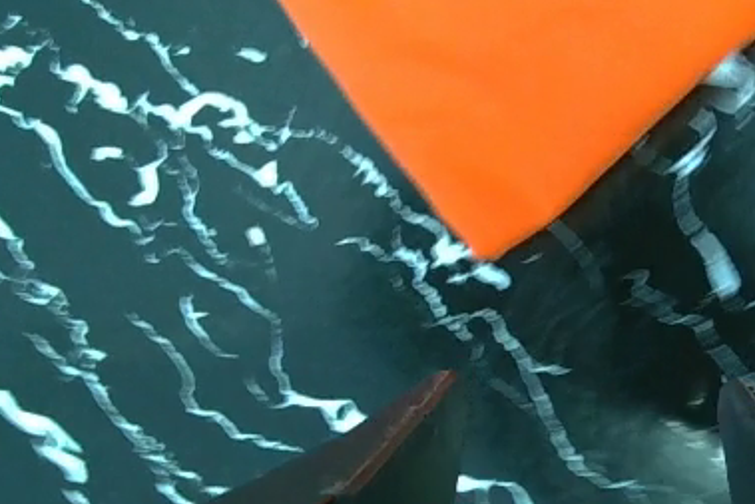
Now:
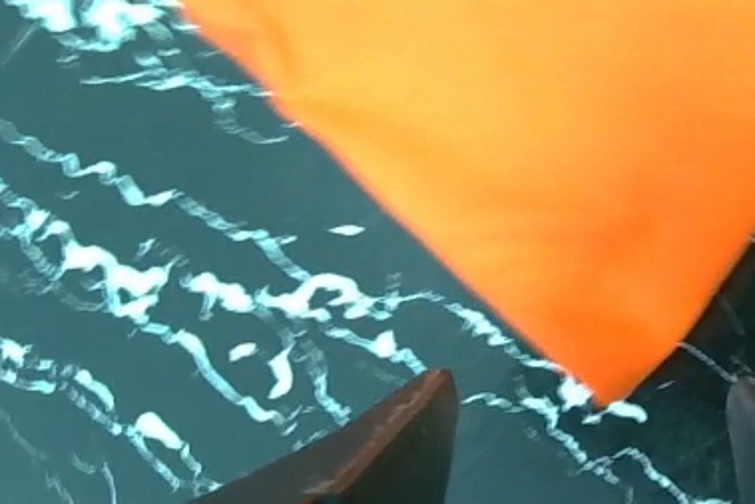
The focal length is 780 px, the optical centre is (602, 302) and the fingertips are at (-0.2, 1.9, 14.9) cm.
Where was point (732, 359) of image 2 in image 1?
[599, 243]
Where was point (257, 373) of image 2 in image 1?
[121, 178]
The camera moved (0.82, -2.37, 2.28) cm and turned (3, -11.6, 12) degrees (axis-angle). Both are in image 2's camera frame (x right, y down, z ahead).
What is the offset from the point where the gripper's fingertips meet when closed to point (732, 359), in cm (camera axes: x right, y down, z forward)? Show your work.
Same point in image 1: (599, 243)
Lens distortion: small
Without the rotation = (599, 243) rotated by (-3, 11.6, -12) degrees = (749, 268)
Disparity in y = 268 - 359 = -91 px
Pixels from centre = 268 - 302 = -34 px
Depth = (focal length * move down - pixels from centre * move ahead) / disparity = (780 * (-2.37) - (-34) * 2.28) / (-91) = (-1848.6 - (-77.52)) / (-91) = -1771.08 / (-91) = 19.5 cm
Right of the camera = (x - centre x) * depth / focal length = (732 - 602) * 19.5 / 780 = 3.2 cm
Down from the camera = (y - centre y) * depth / focal length = (359 - 302) * 19.5 / 780 = 1.4 cm
From the fingertips = (right, down, depth) - fingertips = (3.2, 1.4, 19.5) - (-0.2, 1.9, 14.9) = (3.4, -0.5, 4.6) cm
Between the fingers? no
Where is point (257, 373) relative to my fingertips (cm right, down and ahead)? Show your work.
Same point in image 1: (121, 178)
Lens distortion: small
Without the rotation = (121, 178) rotated by (-3, 11.6, -12) degrees = (308, 306)
Disparity in y = 306 - 373 = -67 px
Pixels from centre = 306 - 302 = 4 px
Depth = (focal length * move down - pixels from centre * move ahead) / disparity = (780 * (-2.37) - 4 * 2.28) / (-67) = (-1848.6 - 9.12) / (-67) = -1857.72 / (-67) = 27.7 cm
Right of the camera = (x - centre x) * depth / focal length = (257 - 602) * 27.7 / 780 = -12.3 cm
Down from the camera = (y - centre y) * depth / focal length = (373 - 302) * 27.7 / 780 = 2.5 cm
From the fingertips = (right, down, depth) - fingertips = (-12.3, 2.5, 27.7) - (-0.2, 1.9, 14.9) = (-12.1, 0.6, 12.8) cm
Between the fingers? no
